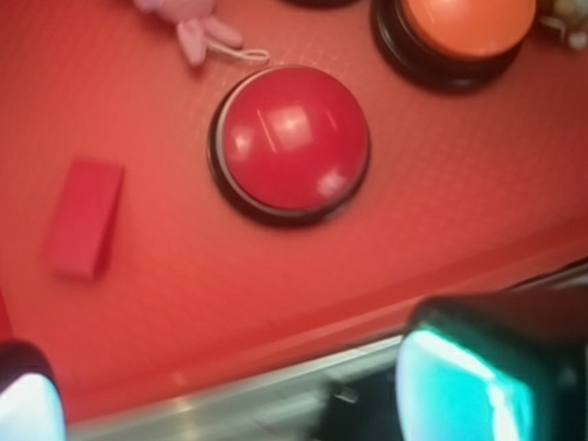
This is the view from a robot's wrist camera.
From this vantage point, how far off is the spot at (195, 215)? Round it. 25 centimeters.
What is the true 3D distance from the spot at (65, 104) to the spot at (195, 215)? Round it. 10 centimeters.
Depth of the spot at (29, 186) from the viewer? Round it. 24 centimeters.
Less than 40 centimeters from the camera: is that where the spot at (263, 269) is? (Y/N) Y.
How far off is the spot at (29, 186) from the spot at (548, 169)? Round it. 30 centimeters.
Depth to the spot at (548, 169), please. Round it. 27 centimeters.
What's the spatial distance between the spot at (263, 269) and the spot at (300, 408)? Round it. 8 centimeters.
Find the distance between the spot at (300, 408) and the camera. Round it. 24 centimeters.
